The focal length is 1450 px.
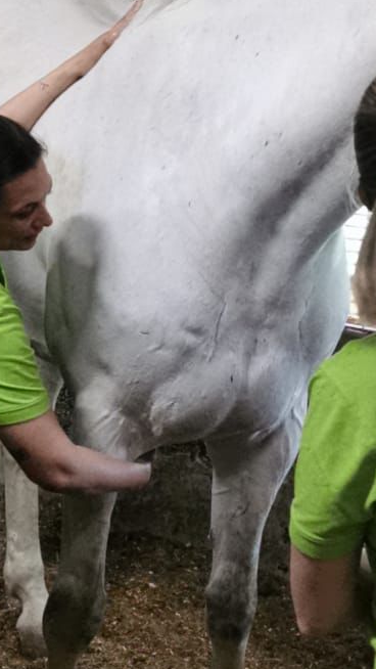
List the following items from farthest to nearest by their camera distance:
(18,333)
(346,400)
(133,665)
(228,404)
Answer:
(133,665), (228,404), (18,333), (346,400)

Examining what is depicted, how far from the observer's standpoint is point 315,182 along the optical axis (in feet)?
7.66

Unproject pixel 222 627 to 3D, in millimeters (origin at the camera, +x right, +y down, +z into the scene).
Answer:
(68, 585, 2894)

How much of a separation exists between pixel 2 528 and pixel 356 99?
258 cm

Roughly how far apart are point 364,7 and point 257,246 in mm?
441

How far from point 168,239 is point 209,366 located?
233 mm

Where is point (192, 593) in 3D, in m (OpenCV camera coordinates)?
(0.01, 0.72, 4.04)

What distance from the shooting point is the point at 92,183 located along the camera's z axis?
262cm

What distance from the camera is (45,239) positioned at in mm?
2762

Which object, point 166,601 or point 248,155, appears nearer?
point 248,155

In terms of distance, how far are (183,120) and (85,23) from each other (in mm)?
975

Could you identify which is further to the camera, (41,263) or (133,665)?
(133,665)

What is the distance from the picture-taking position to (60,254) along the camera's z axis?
104 inches

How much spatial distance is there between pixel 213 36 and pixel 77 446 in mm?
726

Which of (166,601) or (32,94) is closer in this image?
(32,94)

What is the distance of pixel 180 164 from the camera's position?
8.07ft

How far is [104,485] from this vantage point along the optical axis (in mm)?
2253

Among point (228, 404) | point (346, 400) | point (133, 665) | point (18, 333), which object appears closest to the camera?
point (346, 400)

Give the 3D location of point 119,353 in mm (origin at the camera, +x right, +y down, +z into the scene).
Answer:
(-120, 33, 2529)

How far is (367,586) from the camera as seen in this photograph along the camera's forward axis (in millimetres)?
1610

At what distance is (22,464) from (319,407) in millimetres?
908

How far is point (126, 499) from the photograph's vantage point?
441cm

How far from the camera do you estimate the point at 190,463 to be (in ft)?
14.2
